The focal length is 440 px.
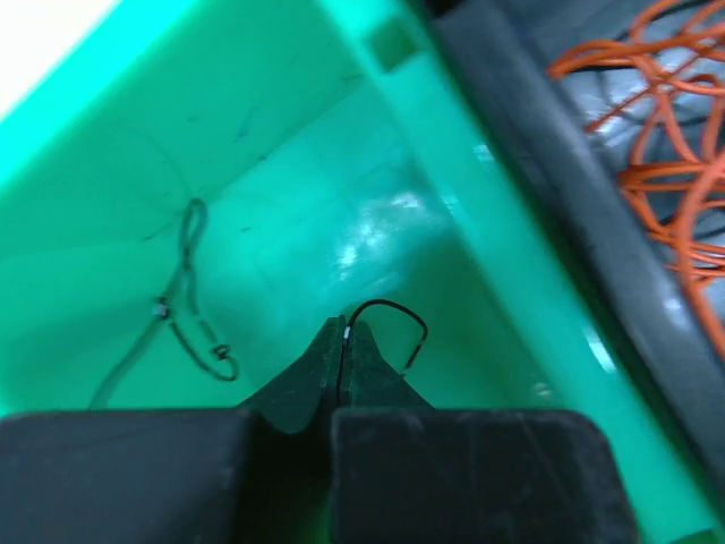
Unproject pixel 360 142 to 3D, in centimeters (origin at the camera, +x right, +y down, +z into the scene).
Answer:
(-0.2, -4.4, 14.2)

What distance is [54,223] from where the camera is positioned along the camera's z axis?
110 mm

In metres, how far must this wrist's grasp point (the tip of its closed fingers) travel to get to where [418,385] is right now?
0.032

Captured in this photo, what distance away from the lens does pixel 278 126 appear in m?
0.133

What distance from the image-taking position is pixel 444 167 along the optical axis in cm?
6.5

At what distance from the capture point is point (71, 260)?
0.125 metres

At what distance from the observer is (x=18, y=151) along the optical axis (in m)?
0.085

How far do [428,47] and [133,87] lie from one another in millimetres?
55

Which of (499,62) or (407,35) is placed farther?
(499,62)

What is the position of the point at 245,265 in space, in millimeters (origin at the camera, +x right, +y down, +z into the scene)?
(-43, -5, 160)

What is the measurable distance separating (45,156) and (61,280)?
0.046 meters

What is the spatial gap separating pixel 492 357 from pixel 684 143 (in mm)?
79

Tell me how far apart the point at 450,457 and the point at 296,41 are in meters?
0.093

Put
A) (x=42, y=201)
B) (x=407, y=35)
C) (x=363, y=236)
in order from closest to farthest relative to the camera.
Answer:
(x=407, y=35) < (x=42, y=201) < (x=363, y=236)

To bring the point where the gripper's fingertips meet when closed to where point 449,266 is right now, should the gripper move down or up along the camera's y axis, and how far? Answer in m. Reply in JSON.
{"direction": "up", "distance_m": 0.020}

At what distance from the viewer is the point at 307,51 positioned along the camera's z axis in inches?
4.02

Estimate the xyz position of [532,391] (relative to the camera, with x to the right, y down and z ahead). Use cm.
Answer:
(5.3, 3.6, 14.1)

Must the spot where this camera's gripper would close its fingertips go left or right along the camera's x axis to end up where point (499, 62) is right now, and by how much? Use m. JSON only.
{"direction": "right", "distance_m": 0.039}

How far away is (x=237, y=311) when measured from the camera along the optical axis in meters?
0.163

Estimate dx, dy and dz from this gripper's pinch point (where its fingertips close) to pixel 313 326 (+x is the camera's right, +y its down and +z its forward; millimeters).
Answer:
(-13, 1, 8)

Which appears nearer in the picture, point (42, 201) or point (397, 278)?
point (42, 201)

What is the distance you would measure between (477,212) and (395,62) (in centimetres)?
2.6

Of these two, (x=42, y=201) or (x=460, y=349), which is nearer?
(x=42, y=201)

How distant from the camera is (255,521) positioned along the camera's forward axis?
4.1cm

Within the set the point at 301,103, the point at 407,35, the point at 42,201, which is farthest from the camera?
the point at 301,103

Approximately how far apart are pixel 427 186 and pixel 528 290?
81 mm

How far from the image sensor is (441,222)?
0.460 ft
